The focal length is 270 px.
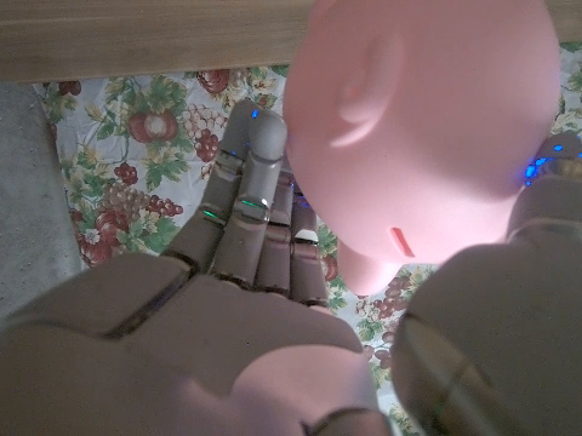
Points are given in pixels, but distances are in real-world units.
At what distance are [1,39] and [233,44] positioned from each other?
0.295m

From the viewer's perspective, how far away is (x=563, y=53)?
0.524m

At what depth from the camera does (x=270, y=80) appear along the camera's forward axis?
1.771 feet

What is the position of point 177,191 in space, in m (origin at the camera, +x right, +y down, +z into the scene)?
(-0.226, -0.048, 0.571)

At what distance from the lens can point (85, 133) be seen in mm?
567

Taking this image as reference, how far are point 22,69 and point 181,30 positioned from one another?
0.941 ft

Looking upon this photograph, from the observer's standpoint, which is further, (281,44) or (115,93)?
(115,93)

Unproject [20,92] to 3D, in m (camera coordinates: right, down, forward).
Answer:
(-0.496, -0.213, 0.552)

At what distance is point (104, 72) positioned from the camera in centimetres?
50.7

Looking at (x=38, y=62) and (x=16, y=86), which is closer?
(x=38, y=62)

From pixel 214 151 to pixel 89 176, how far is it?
252 millimetres

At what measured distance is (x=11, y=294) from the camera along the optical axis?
19.45 inches

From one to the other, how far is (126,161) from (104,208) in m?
0.102

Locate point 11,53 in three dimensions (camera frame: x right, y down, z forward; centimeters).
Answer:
(-40.0, -21.8, 43.5)

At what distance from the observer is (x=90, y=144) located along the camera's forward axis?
56.9 cm

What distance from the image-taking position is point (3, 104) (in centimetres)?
52.3

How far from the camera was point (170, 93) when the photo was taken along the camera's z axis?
55.1 cm

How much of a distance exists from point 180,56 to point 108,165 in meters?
0.254

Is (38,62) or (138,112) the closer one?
(38,62)

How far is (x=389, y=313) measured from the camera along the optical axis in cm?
56.9

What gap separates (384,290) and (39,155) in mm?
738
